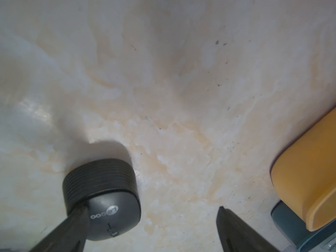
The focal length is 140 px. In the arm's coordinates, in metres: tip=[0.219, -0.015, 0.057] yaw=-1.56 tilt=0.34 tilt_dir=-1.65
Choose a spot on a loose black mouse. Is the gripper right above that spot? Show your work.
Loose black mouse: pixel (108, 196)
Where the gripper would land: (135, 177)
Offset right in the image ≈ -0.025 m
Offset up in the image ≈ 0.002 m
Image right, in the arm's axes = (cos(yaw), sin(yaw)) = (cos(-1.56), sin(-1.56)) = (0.011, -1.000)
Image up, in the arm's axes = (-sin(yaw), cos(yaw)) = (1.000, 0.011)
Move = offset right × image right + offset up × image up = -0.025 × (0.011, -1.000) + 0.002 × (1.000, 0.011) = (0.002, 0.025) m
Goal = tip + move = (0.219, -0.015) + (0.002, 0.025) = (0.221, 0.010) m
Length of the move = √(0.002² + 0.025²) = 0.025 m
Lined up (within 0.02 m)? 0.025 ≥ 0.02, so no
